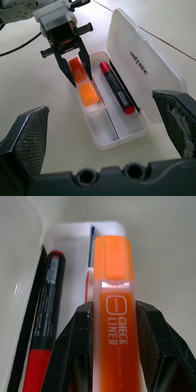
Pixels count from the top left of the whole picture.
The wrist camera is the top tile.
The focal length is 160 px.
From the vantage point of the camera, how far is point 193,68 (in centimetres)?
32.7

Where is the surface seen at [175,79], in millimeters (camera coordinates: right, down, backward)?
(84, -20, -180)

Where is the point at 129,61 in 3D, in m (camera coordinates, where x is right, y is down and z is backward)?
(0.052, -0.059, -0.268)

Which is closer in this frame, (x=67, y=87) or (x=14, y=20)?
(x=14, y=20)

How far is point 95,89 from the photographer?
1.003 ft

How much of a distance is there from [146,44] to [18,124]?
0.196m

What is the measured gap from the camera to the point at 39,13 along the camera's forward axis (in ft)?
0.682

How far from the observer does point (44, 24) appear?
210 millimetres

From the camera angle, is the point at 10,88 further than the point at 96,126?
Yes

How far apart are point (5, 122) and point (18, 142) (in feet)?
0.866

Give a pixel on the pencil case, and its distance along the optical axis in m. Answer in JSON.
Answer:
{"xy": [144, 77], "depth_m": 0.237}

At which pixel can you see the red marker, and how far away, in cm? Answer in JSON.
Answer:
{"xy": [116, 87], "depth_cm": 28.5}

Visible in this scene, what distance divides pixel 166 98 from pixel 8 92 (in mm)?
323

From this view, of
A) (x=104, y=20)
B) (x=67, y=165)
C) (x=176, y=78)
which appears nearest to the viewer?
(x=176, y=78)

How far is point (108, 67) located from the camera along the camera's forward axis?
319 millimetres

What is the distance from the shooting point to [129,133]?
10.03 inches

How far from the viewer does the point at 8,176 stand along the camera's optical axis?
0.191ft

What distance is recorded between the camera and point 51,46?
0.243 meters

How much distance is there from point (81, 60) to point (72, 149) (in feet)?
0.467
